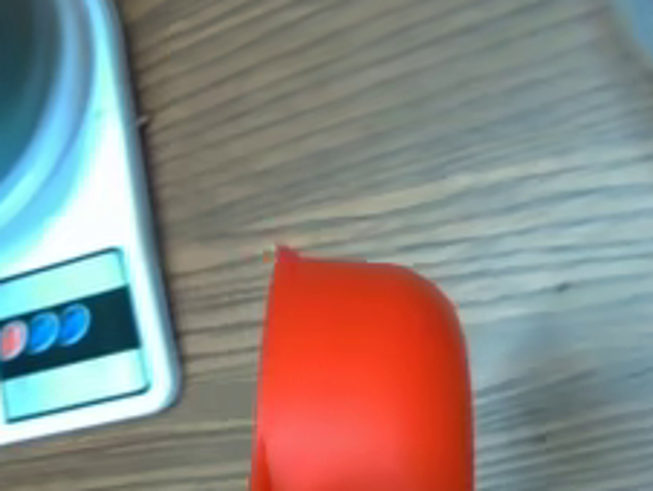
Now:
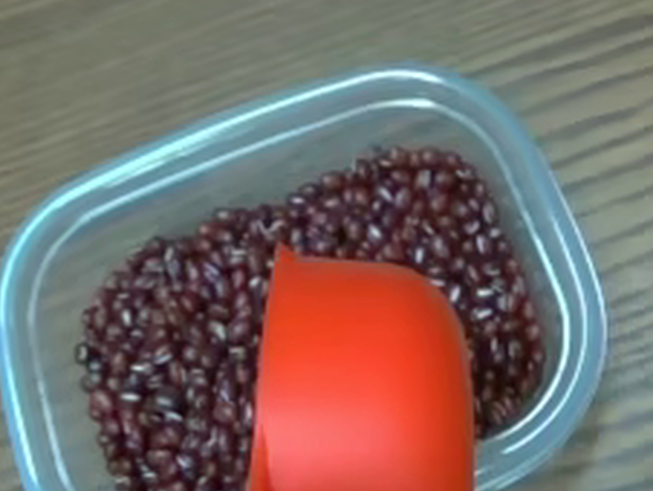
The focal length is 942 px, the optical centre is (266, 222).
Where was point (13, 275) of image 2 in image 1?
out of view
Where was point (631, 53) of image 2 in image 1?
out of view
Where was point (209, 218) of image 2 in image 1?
out of view
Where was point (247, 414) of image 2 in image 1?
out of view
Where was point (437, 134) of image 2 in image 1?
out of view
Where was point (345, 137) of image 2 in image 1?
out of view
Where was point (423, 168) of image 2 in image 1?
out of view
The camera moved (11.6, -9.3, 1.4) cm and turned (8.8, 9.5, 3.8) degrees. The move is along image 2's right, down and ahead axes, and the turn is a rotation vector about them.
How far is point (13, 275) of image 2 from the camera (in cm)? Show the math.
Match in image 1: out of view, so can't triangulate
Estimated depth: about 26.9 cm
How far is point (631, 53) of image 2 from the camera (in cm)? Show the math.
Match in image 1: out of view, so can't triangulate
Estimated depth: about 32.2 cm
